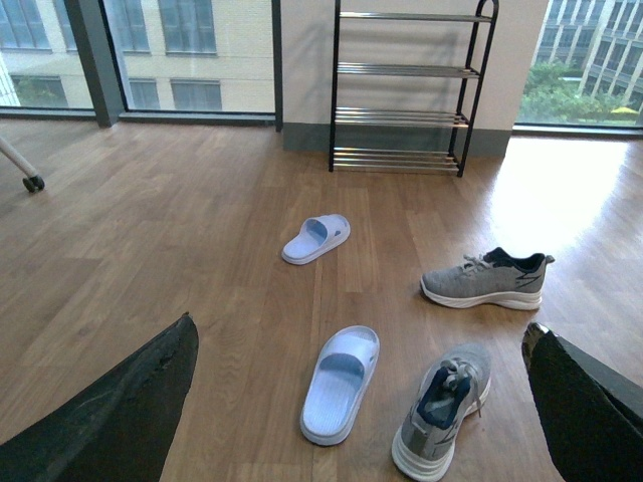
depth reading for the small castor at pixel <32, 183>	1336 mm.
depth reading for the grey sneaker at pixel <442, 412>	530 mm.
the floor at pixel <152, 261> depth from viewpoint	997 mm.
less depth (the spot at pixel <542, 208> vs the spot at pixel <131, 292>)	The spot at pixel <131, 292>.
distance from camera to the spot at pixel <63, 39>	1955 mm.
more remote of the spot at pixel <214, 422> and the spot at pixel <590, 183>	The spot at pixel <590, 183>.
the spot at pixel <365, 248> camera range	1053 mm.
the spot at pixel <233, 400> camera depth	666 mm.
